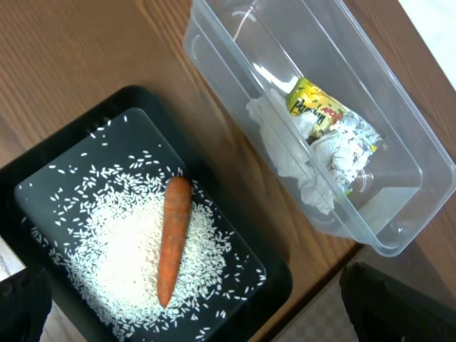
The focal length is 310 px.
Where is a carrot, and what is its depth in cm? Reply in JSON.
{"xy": [178, 194], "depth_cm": 31.1}
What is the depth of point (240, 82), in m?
0.29
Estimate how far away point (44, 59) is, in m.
0.32
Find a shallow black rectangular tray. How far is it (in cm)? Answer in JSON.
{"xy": [3, 212], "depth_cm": 28.9}
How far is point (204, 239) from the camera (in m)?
0.34
